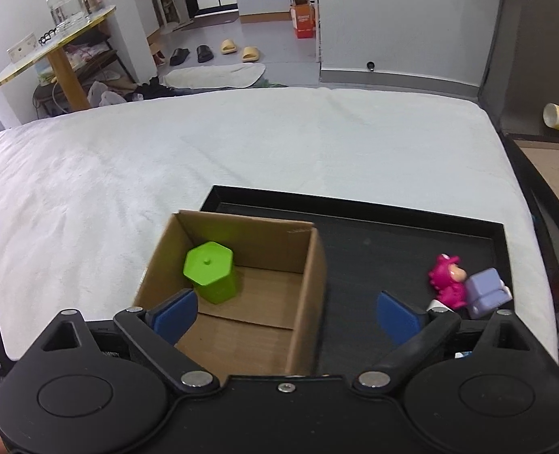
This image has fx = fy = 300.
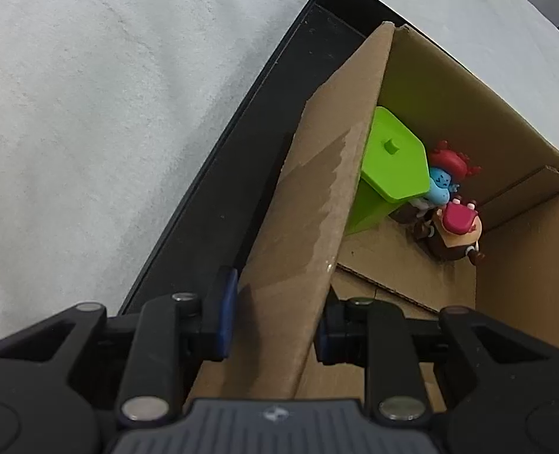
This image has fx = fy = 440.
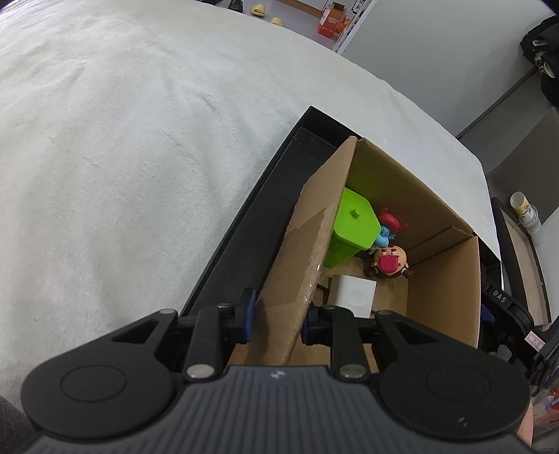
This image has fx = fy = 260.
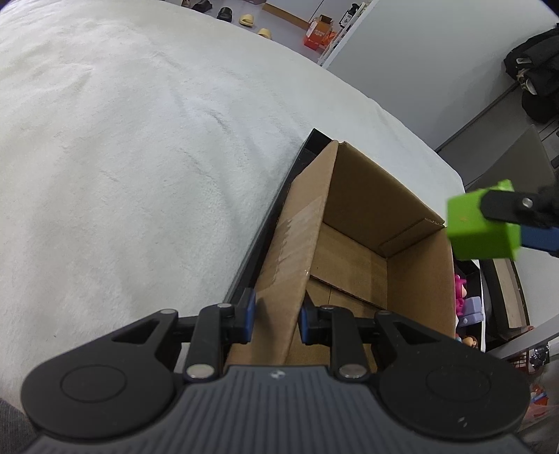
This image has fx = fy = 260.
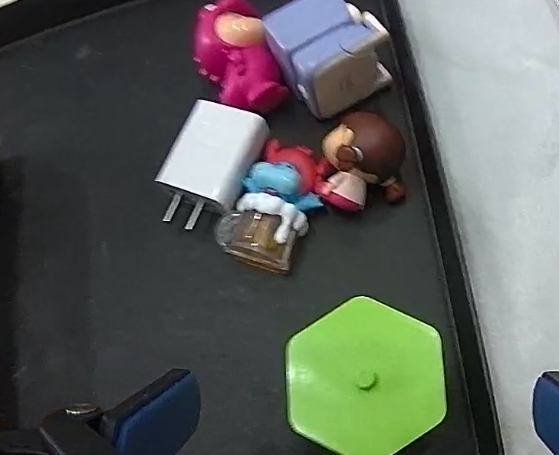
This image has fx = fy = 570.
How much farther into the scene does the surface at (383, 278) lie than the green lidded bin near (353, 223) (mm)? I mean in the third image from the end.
About 50 mm.
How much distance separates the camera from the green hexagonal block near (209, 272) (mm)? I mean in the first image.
About 295 mm.
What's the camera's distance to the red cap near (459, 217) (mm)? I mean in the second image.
About 222 mm.
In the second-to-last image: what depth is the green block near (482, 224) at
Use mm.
About 121 mm.
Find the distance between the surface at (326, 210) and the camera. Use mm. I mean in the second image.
About 127 mm.
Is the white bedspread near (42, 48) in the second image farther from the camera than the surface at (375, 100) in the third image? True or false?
False.
